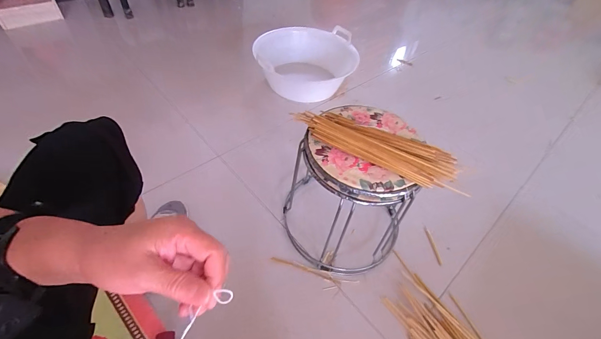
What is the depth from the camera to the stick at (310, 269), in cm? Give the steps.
Edge pixels: (272, 257), (340, 282)
Actual size across the view ≈ 20.3 cm
Apparent size = √((340 − 272)² + (282 − 257)²) = 72 px
Focal length ≈ 280 px
Distance from the camera = focal length × actual size ÷ apparent size = 280 × 20.3 ÷ 72 = 78.9 cm
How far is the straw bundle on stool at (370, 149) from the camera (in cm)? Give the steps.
Edge pixels: (292, 113), (454, 178)
Actual size across the view ≈ 38.2 cm
Apparent size = √((454 − 292)² + (178 − 113)²) = 175 px
Distance from the camera = focal length × actual size ÷ apparent size = 280 × 38.2 ÷ 175 = 61.1 cm
